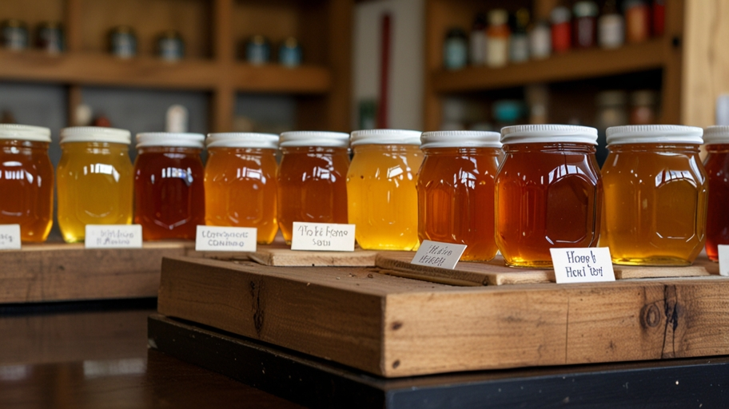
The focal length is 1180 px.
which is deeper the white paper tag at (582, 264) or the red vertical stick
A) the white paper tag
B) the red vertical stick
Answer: B
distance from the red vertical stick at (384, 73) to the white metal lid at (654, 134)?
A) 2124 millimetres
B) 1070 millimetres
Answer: A
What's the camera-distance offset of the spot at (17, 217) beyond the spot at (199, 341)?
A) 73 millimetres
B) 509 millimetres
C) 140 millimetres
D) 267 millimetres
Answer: D
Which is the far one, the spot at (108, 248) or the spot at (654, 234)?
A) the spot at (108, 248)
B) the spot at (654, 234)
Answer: A
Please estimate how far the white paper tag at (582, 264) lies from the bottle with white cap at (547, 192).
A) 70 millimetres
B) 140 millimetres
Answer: A
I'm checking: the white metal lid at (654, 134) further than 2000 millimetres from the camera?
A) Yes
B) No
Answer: B
